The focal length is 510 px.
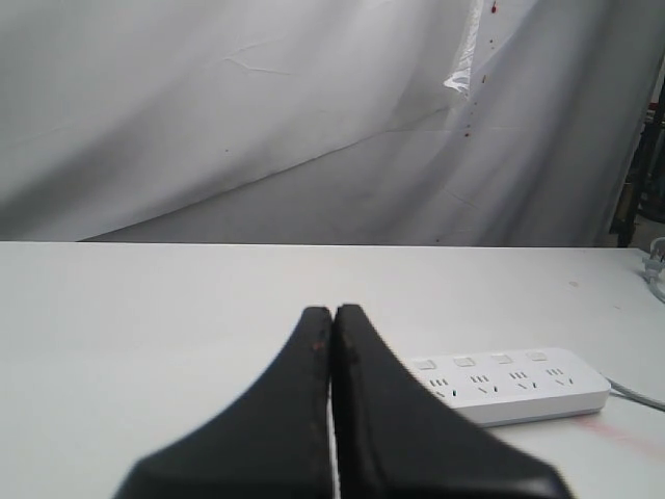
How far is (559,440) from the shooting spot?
1.467 feet

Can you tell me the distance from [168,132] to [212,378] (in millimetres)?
448

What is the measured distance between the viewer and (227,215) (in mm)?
869

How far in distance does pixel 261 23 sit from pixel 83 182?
0.35 m

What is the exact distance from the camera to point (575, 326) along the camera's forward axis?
0.65 meters

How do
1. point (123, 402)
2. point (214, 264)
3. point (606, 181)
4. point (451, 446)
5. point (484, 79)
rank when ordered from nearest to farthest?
point (451, 446), point (123, 402), point (214, 264), point (484, 79), point (606, 181)

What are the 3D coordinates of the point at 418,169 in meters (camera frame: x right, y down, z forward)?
(0.166, -0.107, 0.968)

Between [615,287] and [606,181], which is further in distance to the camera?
[606,181]

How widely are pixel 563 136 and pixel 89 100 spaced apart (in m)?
0.89

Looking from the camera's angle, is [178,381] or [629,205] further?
[629,205]

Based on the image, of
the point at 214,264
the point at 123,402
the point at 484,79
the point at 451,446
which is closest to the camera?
the point at 451,446

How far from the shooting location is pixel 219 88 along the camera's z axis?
78.2cm

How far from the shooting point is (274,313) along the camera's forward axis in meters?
0.57

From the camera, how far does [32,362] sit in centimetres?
44.3

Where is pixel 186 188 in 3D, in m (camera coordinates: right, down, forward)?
(-0.231, -0.060, 0.822)

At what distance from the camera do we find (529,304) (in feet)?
2.26

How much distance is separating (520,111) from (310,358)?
101.8 centimetres

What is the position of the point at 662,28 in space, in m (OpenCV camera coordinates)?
(0.685, -0.408, 1.065)

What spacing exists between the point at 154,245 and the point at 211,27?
326 mm

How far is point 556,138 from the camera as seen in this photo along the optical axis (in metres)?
1.06

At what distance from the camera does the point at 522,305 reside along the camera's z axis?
2.239 ft

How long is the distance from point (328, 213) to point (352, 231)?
0.07 meters

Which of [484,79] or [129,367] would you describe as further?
[484,79]
